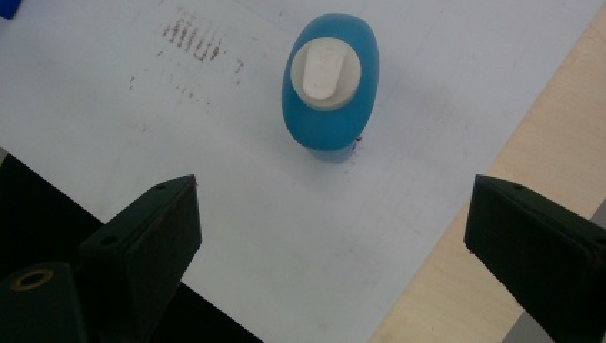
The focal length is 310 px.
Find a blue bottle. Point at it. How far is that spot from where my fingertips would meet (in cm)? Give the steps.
Where the fingertips would meet: at (327, 189), depth ~ 11.2 cm
Blue bottle: at (330, 73), depth ~ 13.4 cm
Forward = object depth - fingertip depth = 13.4 - 11.2 = 2.2 cm
Right of the fingertips ~ 0.3 cm
Down from the fingertips ~ -4.9 cm
Distance = sqrt(forward**2 + right**2 + down**2) = sqrt(2.2**2 + 0.3**2 + (-4.9)**2) = 5.4 cm
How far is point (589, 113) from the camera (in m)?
0.300
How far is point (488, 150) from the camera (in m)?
0.310
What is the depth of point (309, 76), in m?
0.135
